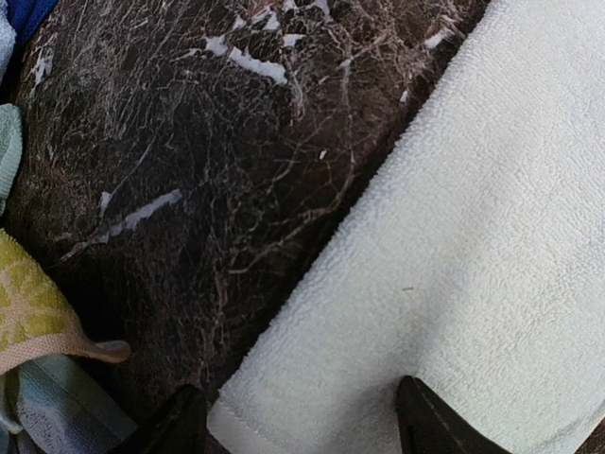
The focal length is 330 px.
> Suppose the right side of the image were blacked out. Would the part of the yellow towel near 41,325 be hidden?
No
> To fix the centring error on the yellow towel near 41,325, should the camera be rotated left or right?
Left
